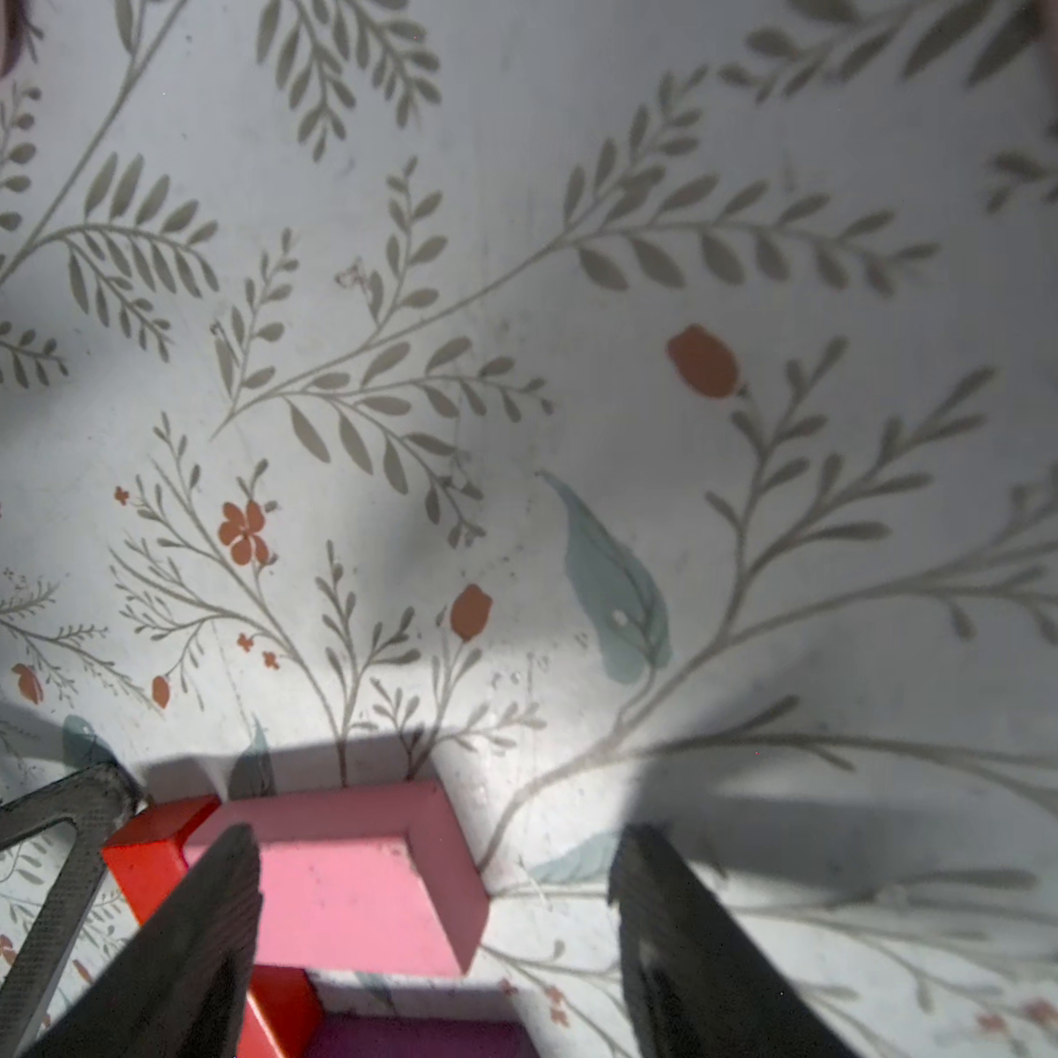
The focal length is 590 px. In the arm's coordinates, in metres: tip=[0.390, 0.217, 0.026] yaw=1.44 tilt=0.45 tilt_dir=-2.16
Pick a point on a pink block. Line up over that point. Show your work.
Pink block: pixel (368, 872)
Where the gripper would land: (487, 787)
Error right in the picture ≈ -0.017 m
Error up in the picture ≈ -0.011 m
Picture right, in the arm's axes = (cos(yaw), sin(yaw)) = (cos(1.44), sin(1.44)) = (0.130, 0.991)
Picture up, in the arm's axes = (-sin(yaw), cos(yaw)) = (-0.991, 0.130)
Move = error right * picture right + error up * picture up = -0.017 * (0.130, 0.991) + (-0.011) * (-0.991, 0.130) = (0.009, -0.018) m
Target = tip + move = (0.390, 0.217) + (0.009, -0.018) = (0.399, 0.199) m
Length of the move = sqrt(0.009^2 + (-0.018)^2) = 0.02012 m
Lined up before moving (within 0.02 m)? 0.02012 >= 0.02, so no
